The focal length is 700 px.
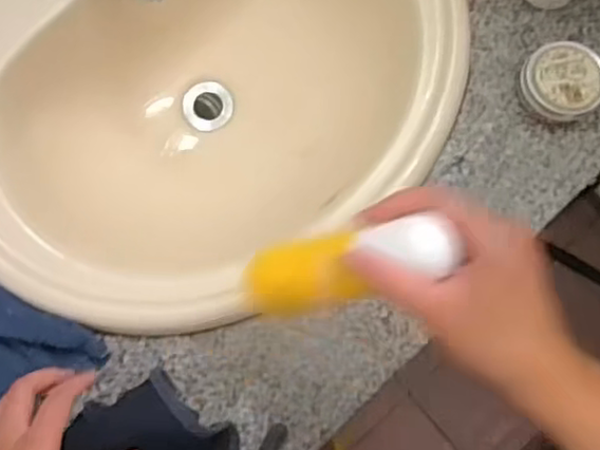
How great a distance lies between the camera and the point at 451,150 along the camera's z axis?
2.112 feet

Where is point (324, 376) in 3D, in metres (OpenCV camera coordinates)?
(0.018, 0.122, 0.612)

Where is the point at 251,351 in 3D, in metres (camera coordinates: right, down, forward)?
(-0.043, 0.103, 0.611)

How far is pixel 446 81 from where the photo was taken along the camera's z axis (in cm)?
64.5

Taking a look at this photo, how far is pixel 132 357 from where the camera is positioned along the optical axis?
602mm

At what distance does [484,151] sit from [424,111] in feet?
0.210

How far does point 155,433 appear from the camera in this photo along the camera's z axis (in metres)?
0.548

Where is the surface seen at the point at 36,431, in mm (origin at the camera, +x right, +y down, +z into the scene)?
(-169, 129, 453)

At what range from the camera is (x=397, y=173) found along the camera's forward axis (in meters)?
0.632

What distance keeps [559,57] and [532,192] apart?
121 mm

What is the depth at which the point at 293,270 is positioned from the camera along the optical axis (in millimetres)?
445

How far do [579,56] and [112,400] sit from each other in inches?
19.53

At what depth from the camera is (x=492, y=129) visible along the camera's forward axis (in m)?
0.650

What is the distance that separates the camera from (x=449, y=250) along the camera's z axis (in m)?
0.395

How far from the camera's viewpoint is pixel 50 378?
485 mm
